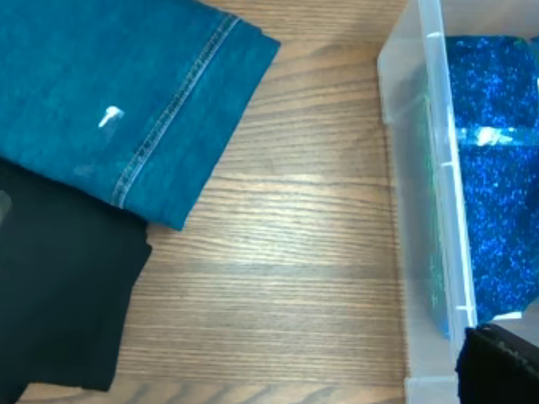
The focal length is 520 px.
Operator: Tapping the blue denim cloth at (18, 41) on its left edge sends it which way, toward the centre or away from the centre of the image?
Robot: toward the centre
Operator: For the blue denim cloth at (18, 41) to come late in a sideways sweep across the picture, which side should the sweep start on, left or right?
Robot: right
